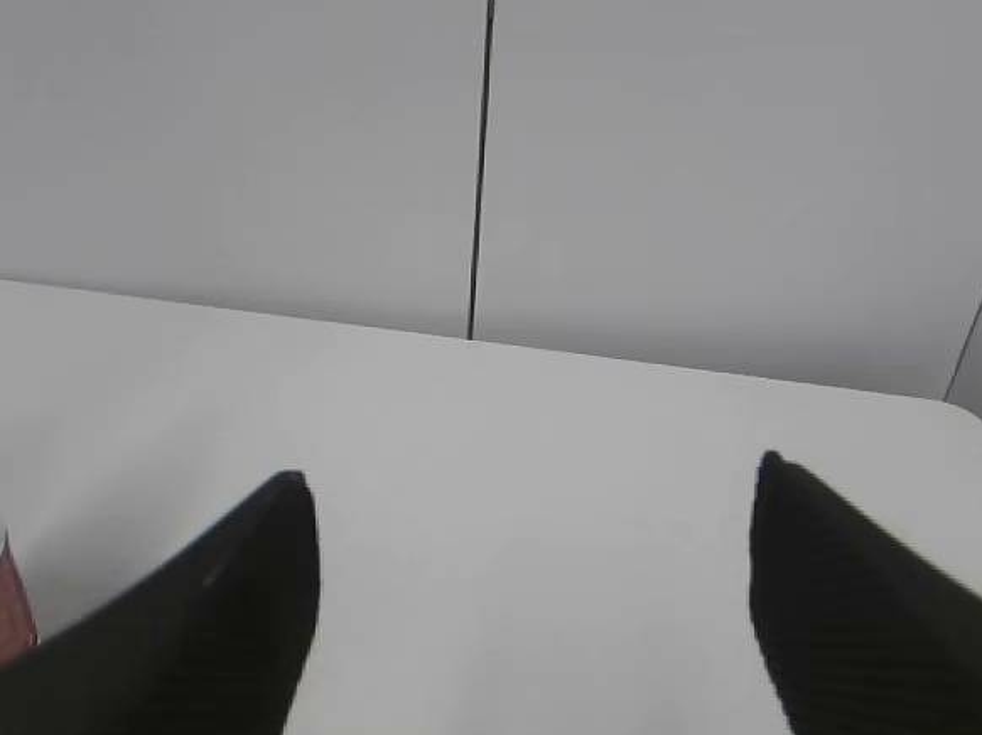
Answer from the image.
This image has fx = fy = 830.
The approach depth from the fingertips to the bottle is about 0.15 m.
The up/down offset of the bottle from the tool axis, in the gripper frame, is 0.15 m down.
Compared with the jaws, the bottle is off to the left.
